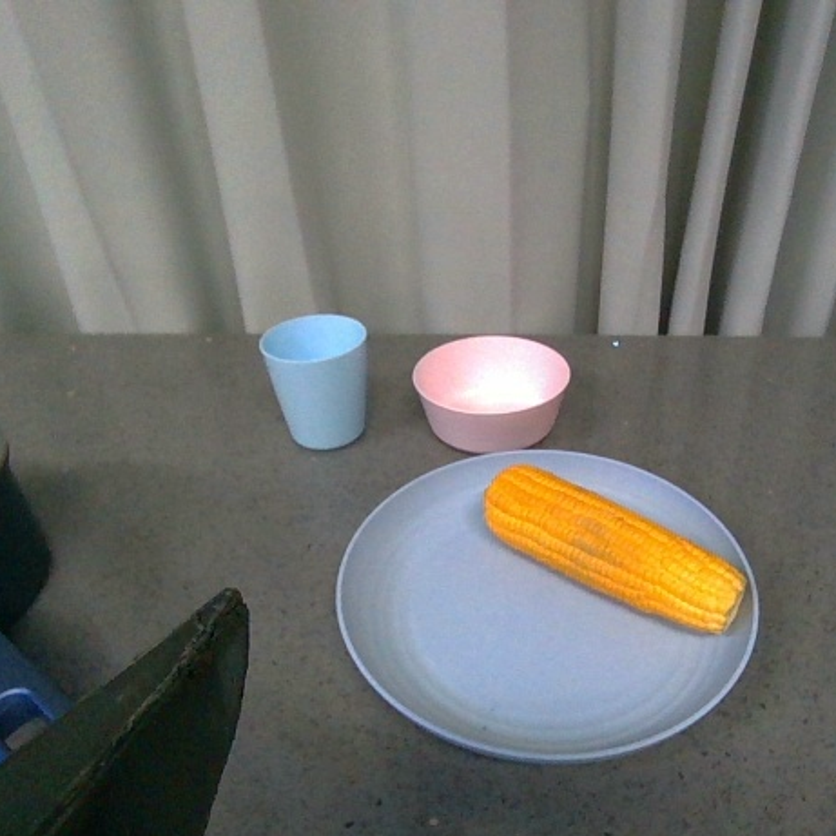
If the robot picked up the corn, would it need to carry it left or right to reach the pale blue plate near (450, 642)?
left
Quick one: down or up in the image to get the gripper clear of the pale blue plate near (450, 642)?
up
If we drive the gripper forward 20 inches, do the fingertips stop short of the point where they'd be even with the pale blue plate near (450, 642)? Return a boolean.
false
